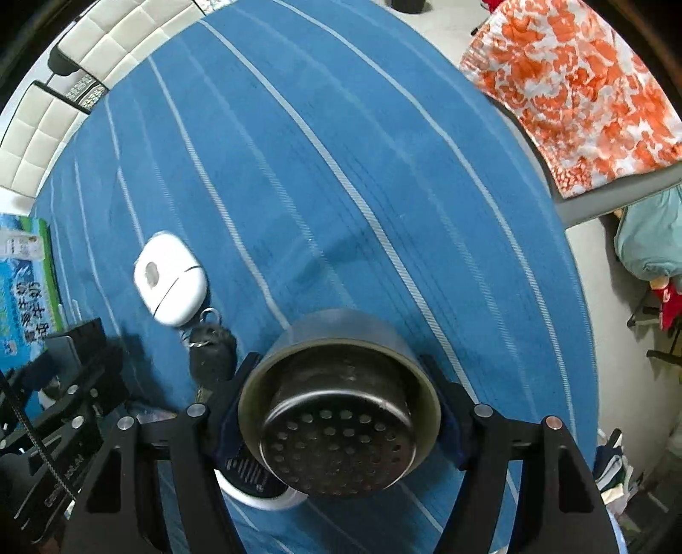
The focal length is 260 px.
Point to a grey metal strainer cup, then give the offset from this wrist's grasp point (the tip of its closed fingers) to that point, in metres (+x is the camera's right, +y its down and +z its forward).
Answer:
[337,409], offset (-0.001, -0.005, -0.065)

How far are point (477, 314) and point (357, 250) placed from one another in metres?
0.075

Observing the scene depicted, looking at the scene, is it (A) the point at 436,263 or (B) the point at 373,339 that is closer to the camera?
(B) the point at 373,339

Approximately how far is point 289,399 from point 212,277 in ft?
0.333

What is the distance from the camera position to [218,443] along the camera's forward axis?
61 mm

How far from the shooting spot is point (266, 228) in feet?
0.446

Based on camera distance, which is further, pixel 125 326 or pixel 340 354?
pixel 125 326

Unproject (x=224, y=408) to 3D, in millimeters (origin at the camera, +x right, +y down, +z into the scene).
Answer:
(-37, 39, 73)

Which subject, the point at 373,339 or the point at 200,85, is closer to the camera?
the point at 373,339

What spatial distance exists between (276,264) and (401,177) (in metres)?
0.082

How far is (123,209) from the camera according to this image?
0.471 ft

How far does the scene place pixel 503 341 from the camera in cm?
12.9

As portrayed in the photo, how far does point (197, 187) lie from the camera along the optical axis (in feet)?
0.454

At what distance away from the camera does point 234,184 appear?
0.136 meters

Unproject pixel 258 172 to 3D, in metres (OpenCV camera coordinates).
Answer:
(-0.046, -0.067, 0.135)

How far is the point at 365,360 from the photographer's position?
0.079m

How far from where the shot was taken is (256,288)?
5.42 inches

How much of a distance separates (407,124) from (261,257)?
11.5cm
